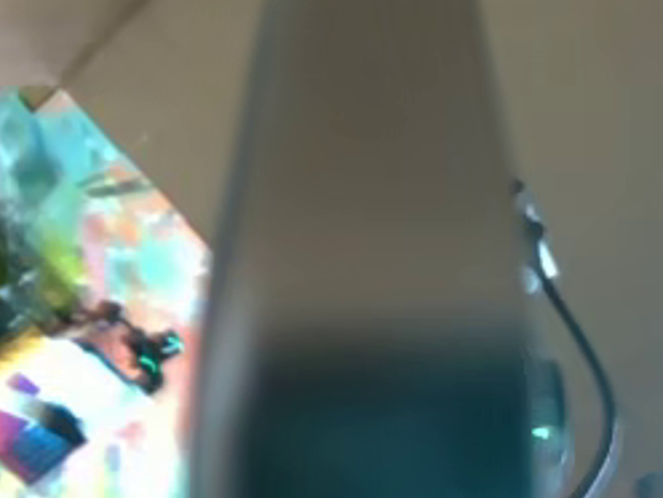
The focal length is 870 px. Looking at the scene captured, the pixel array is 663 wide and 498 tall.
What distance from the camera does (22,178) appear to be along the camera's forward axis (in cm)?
250.2

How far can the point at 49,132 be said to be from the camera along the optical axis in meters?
2.465

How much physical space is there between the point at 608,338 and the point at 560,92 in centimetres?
28.3

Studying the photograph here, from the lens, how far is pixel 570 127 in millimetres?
901

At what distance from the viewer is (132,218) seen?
7.838ft

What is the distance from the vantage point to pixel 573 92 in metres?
0.890

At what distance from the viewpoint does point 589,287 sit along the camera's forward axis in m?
0.951

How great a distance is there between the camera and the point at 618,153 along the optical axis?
902 millimetres

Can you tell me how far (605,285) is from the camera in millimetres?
948

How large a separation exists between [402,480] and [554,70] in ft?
2.905

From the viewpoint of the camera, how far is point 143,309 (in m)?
2.464

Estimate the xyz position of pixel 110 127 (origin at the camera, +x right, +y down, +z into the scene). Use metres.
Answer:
(-0.249, -0.138, 0.990)

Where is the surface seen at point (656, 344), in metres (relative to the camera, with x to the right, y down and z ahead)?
(0.364, 0.106, 0.959)

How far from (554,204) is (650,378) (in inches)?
9.15

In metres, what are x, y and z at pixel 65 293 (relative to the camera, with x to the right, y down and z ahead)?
(-0.757, 0.125, 2.510)
